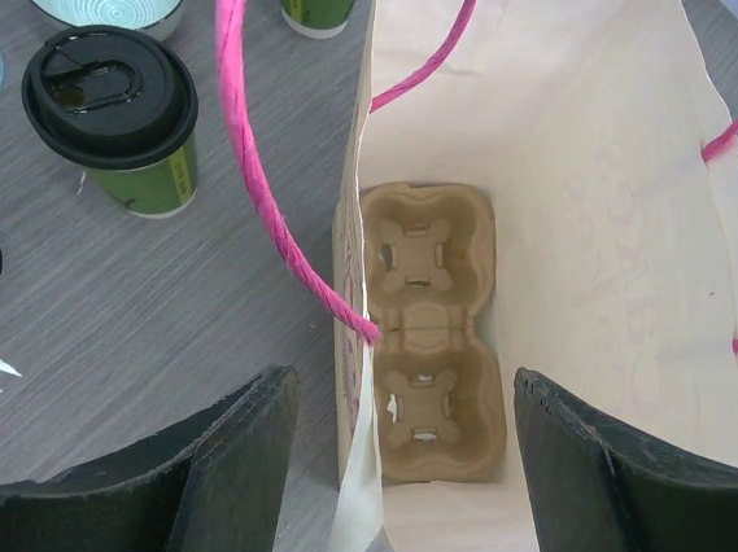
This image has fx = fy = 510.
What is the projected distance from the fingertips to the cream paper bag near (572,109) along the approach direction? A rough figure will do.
About 20 cm.
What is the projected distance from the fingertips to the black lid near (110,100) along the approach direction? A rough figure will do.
About 19 cm.
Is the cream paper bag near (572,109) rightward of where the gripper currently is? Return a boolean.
True
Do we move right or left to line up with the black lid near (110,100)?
I'd say left.
